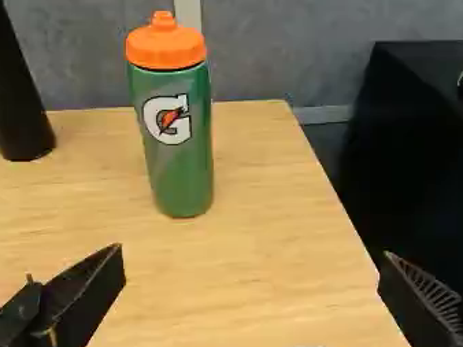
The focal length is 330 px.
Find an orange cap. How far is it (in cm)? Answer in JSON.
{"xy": [163, 45], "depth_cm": 26.7}
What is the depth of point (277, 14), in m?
0.557
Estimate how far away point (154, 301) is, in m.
0.317
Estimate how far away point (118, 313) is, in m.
0.306
